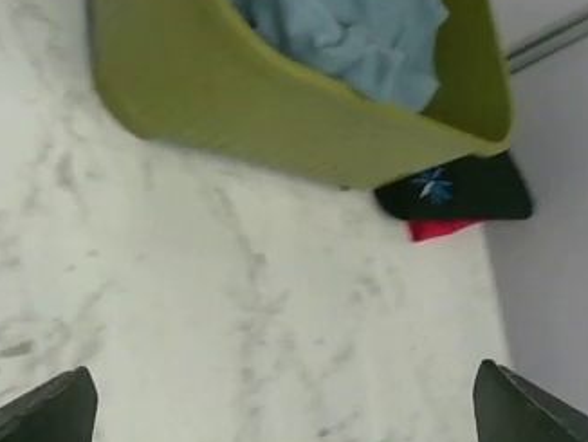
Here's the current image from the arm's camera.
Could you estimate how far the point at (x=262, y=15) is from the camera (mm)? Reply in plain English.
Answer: The distance from the camera to the point at (x=262, y=15) is 511 mm.
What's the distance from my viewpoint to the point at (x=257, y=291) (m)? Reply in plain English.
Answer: Seen from the camera, the point at (x=257, y=291) lies at a depth of 0.610 m.
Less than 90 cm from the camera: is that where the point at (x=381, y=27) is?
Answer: Yes.
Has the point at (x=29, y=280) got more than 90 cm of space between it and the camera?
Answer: No.
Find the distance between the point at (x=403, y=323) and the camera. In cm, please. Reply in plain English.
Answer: From the lens, the point at (x=403, y=323) is about 74.4 cm away.
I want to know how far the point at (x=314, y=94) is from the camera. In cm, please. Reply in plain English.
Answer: From the viewpoint of this photo, the point at (x=314, y=94) is 49.7 cm away.
